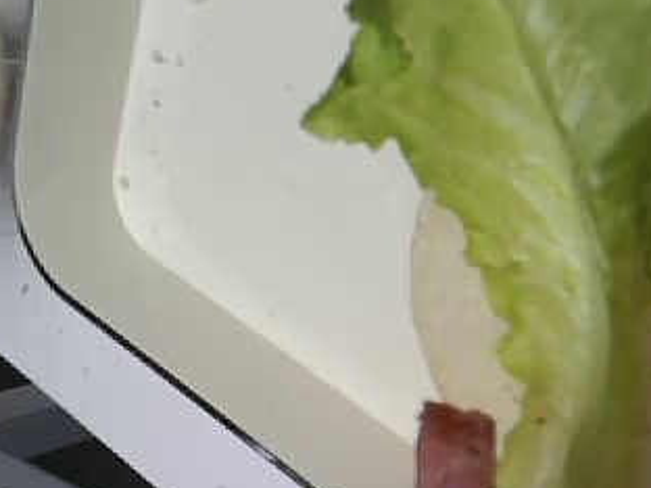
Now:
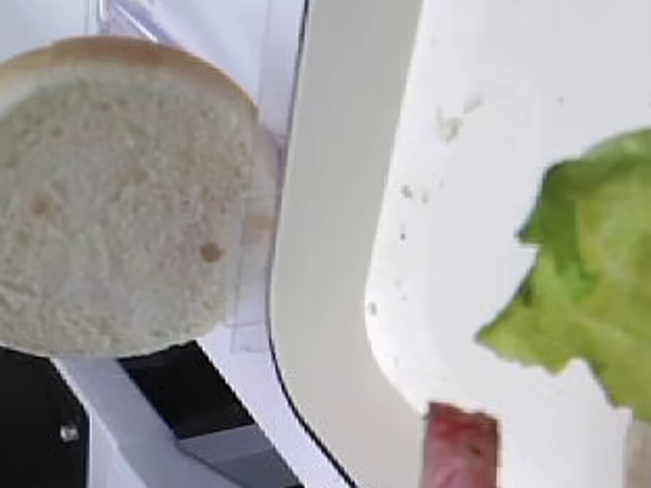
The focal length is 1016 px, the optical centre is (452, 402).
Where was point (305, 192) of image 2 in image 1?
[51, 56]
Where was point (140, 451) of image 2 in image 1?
out of view
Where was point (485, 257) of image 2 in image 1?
[250, 113]
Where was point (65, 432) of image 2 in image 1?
out of view
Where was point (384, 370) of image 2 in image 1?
[142, 245]
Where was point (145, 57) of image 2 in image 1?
out of view
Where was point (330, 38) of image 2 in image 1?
out of view
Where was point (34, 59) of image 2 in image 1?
out of view
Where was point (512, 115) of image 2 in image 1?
out of view
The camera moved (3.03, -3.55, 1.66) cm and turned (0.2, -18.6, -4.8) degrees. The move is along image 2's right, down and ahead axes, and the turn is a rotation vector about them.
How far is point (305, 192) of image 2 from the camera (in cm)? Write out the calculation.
In image 1: (51, 56)
Lens distortion: small
Corrected for the turn = (51, 56) rotated by (-0.2, 18.6, 4.8) degrees = (427, 65)
Parallax in y = 65 - 192 = -127 px
Pixels from centre = 65 - 402 = -337 px
Depth = (focal length * move down - pixels from centre * move ahead) / parallax = (1016 * (-3.55) - (-337) * 1.66) / (-127) = (-3606.8 - (-559.42)) / (-127) = -3047.38 / (-127) = 24.0 cm
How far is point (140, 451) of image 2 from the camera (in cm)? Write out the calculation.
In image 1: out of view, so can't triangulate
Depth: about 40.3 cm
